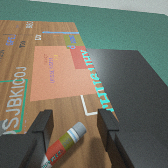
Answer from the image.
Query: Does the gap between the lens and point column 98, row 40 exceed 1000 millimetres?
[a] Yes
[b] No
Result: [a] Yes
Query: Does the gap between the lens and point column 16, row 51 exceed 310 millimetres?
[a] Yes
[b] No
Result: [b] No
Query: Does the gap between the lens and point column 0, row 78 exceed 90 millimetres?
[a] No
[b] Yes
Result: [b] Yes
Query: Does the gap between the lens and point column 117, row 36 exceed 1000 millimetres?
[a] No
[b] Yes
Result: [b] Yes
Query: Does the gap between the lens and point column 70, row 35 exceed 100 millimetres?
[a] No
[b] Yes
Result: [b] Yes
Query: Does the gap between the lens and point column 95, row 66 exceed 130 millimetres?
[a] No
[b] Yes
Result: [b] Yes
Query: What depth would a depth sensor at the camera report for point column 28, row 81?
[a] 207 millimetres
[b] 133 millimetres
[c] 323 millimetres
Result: [b] 133 millimetres
